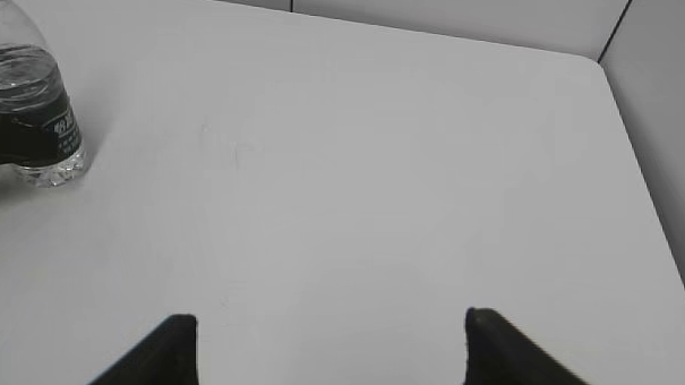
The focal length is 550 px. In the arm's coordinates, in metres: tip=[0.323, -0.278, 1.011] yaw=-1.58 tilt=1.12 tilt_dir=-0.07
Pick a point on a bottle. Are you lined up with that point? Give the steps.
Bottle: pixel (26, 102)
Spot straight below the gripper: below the image
Gap right in the image ~ -0.197 m
Gap up in the image ~ 0.278 m
Image right, in the arm's axes = (cos(yaw), sin(yaw)) = (cos(-1.58), sin(-1.58)) = (-0.009, -1.000)
Image up, in the arm's axes = (-sin(yaw), cos(yaw)) = (1.000, -0.009)
Move = gap right * image right + gap up * image up = -0.197 * (-0.009, -1.000) + 0.278 * (1.000, -0.009) = (0.280, 0.194) m
New position = tip + move = (0.323, -0.278) + (0.280, 0.194) = (0.603, -0.084) m
Distance to move = sqrt(0.280**2 + 0.194**2) = 0.341 m
Lined up (within 0.02 m)? 0.341 >= 0.02, so no
